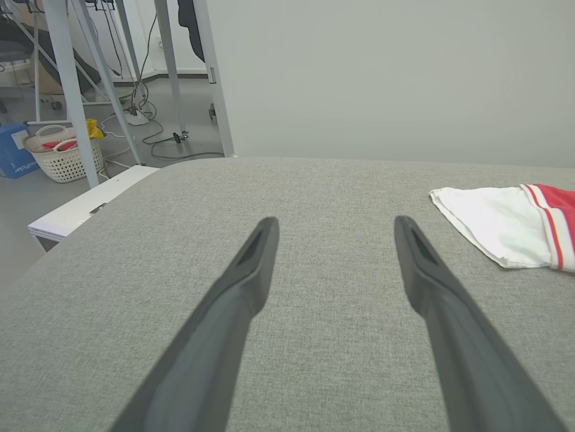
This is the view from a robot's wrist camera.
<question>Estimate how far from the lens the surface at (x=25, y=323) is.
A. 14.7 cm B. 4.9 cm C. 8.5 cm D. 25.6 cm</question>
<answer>D</answer>
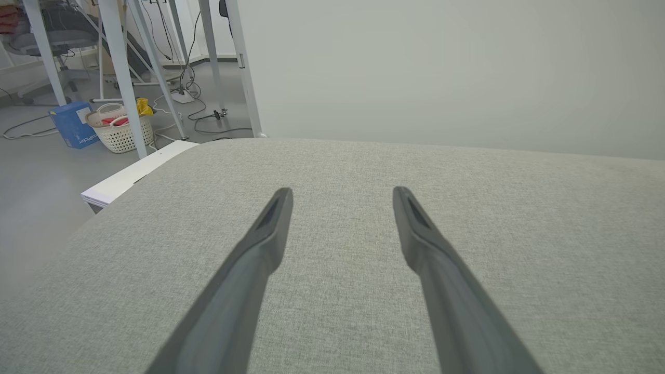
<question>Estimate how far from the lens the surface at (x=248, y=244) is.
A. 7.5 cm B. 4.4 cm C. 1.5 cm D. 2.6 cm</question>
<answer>A</answer>
